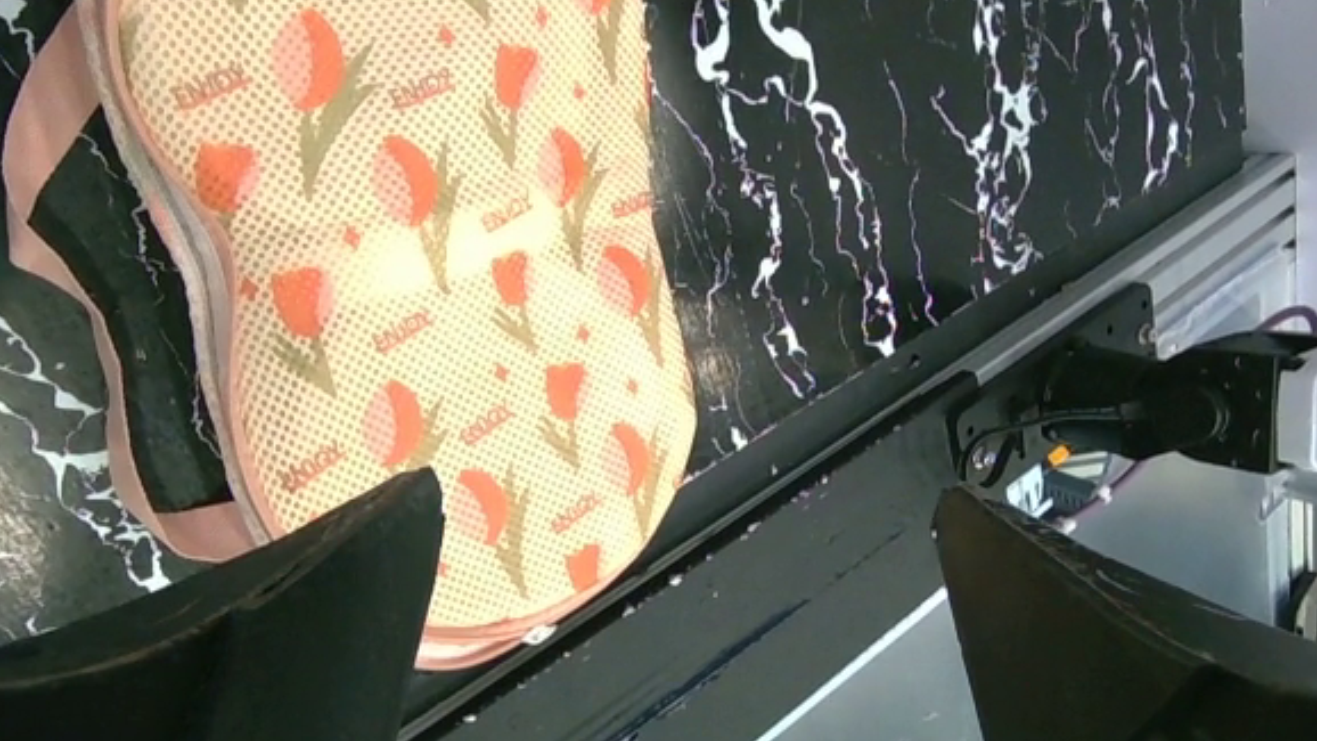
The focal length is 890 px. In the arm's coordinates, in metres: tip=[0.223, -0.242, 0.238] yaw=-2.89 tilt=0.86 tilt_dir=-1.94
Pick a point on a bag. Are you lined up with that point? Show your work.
Bag: pixel (354, 42)
Going straight down, the gripper lands at: (384, 338)
Error right in the image ≈ -0.005 m
Error up in the image ≈ 0.096 m
Image right, in the arm's axes = (cos(yaw), sin(yaw)) = (cos(-2.89), sin(-2.89)) = (-0.969, -0.249)
Image up, in the arm's axes = (-sin(yaw), cos(yaw)) = (0.249, -0.969)
Move = error right × image right + error up × image up = -0.005 × (-0.969, -0.249) + 0.096 × (0.249, -0.969) = (0.029, -0.092) m
New position = tip + move = (0.223, -0.242) + (0.029, -0.092) = (0.252, -0.334) m
Length of the move = √(0.029² + (-0.092)²) = 0.096 m
Lined up (within 0.02 m)? 0.096 ≥ 0.02, so no
